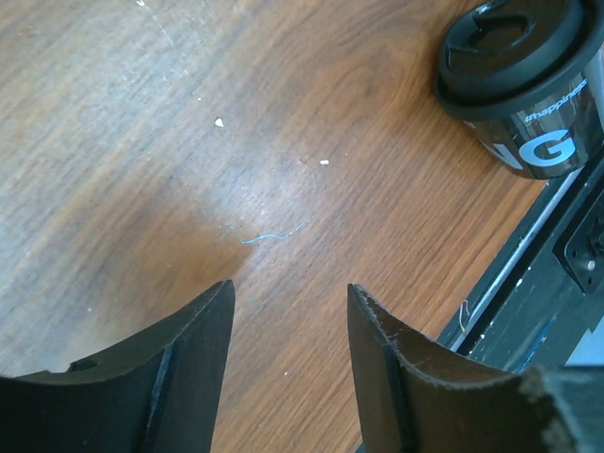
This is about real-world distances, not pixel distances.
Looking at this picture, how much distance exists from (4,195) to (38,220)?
0.016m

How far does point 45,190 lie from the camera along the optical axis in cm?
16.9

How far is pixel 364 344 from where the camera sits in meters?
0.104

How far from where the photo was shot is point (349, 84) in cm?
22.3

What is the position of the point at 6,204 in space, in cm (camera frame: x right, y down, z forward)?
(-12.8, -1.0, 16.4)

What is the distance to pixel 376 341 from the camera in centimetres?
8.8

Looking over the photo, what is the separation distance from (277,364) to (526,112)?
7.97 inches

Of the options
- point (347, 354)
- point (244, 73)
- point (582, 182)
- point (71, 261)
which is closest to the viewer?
point (71, 261)

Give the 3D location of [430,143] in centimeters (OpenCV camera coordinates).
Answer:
(8.8, -5.7, 25.4)

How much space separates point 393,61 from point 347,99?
4.2cm

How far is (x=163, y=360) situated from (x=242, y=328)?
5.59 inches

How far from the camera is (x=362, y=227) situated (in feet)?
0.788

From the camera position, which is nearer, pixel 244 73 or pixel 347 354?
pixel 244 73

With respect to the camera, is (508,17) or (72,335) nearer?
(72,335)

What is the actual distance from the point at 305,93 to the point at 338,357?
0.166 metres

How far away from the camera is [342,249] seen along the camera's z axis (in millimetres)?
236

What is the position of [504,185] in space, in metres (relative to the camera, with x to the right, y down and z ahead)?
(0.159, -0.033, 0.290)

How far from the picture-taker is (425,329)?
0.904 ft

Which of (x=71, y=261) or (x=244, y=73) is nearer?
(x=71, y=261)

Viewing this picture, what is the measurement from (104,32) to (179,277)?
120 mm

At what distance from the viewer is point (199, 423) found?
10.0 cm

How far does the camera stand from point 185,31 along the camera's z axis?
183 mm

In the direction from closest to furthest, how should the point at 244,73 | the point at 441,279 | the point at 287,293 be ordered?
the point at 244,73 < the point at 287,293 < the point at 441,279
